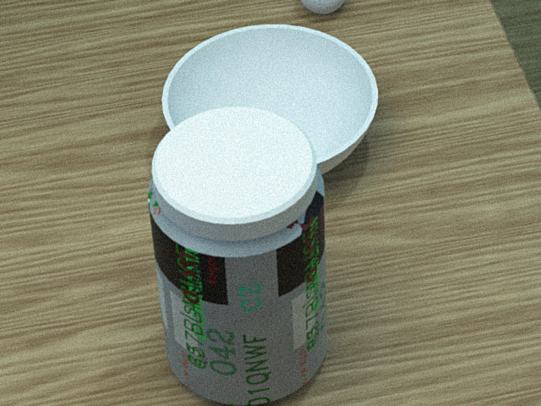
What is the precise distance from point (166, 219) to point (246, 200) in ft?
0.132

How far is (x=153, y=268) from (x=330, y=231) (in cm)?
9.6

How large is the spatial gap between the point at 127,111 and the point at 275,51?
0.091 metres

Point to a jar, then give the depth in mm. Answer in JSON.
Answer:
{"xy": [240, 255], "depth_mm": 827}

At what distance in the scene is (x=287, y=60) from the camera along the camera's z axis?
3.453 ft

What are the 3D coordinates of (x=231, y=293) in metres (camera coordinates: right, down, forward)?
(-0.018, 0.041, 0.845)

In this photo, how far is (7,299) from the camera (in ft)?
3.164

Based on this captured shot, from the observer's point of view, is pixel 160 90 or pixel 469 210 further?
pixel 160 90

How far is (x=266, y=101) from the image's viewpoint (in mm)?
1054

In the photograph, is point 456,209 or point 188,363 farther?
point 456,209

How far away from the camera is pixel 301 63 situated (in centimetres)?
105.1

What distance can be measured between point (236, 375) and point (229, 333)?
0.031 m

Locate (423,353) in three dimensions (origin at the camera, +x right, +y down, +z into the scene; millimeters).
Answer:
(76, 75, 930)

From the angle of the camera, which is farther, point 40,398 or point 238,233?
point 40,398

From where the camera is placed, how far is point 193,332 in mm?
875

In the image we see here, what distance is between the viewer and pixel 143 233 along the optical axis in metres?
0.993

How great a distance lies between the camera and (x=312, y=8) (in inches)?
43.29

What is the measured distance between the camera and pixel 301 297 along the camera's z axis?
0.864 meters
